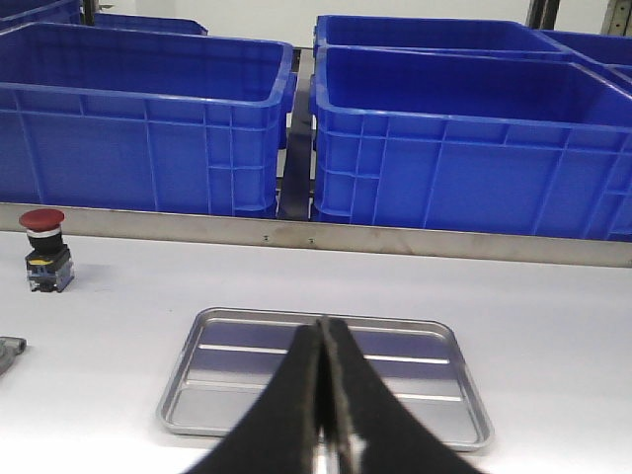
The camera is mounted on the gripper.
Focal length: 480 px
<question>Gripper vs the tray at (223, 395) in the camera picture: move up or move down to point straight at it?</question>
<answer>down</answer>
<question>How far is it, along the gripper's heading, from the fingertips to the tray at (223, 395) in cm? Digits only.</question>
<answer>19.0</answer>
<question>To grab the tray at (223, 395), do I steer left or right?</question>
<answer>left</answer>
